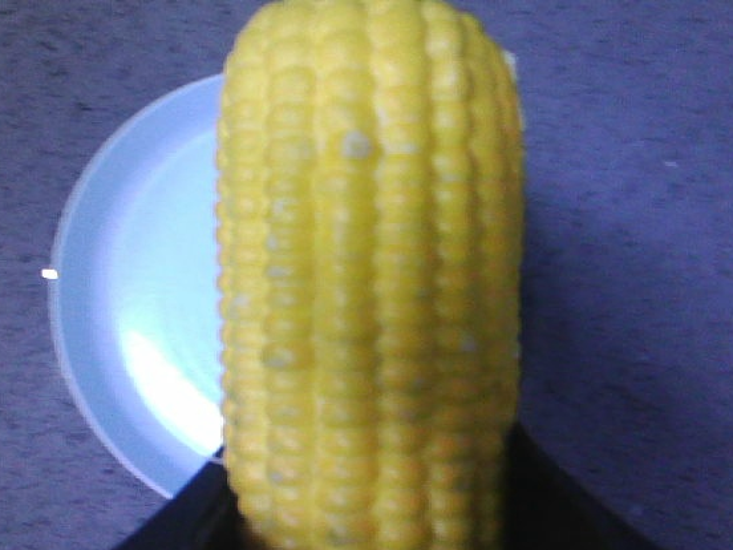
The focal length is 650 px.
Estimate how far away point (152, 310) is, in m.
0.280
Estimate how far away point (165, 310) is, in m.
0.280
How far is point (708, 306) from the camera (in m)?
0.273
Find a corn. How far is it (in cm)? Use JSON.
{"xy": [369, 126], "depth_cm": 8.4}
